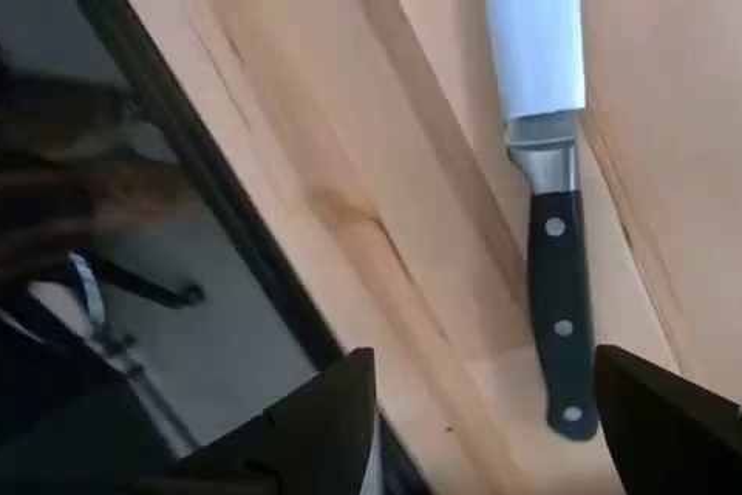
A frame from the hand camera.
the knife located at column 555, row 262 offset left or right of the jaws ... Right 0.03 m.
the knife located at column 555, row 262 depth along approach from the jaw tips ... 0.07 m.
